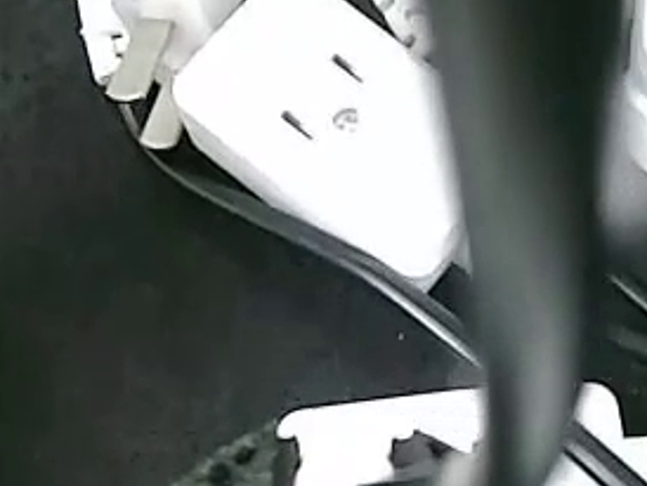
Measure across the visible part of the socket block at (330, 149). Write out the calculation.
Physical size ~ 3.1 cm
Opposite edges: (283, 209), (407, 51)
Apparent size = sqrt((407 - 283)**2 + (209 - 51)**2) = 201 px
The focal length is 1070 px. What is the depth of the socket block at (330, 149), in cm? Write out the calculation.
Distance from the camera = focal length * physical size / apparent size = 1070 * 3.1 / 201 = 16.5 cm
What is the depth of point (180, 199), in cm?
18.4
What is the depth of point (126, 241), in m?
0.183
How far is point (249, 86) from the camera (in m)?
0.167
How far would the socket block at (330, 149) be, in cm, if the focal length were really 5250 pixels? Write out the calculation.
Distance from the camera = focal length * physical size / apparent size = 5250 * 3.1 / 201 = 81.0 cm
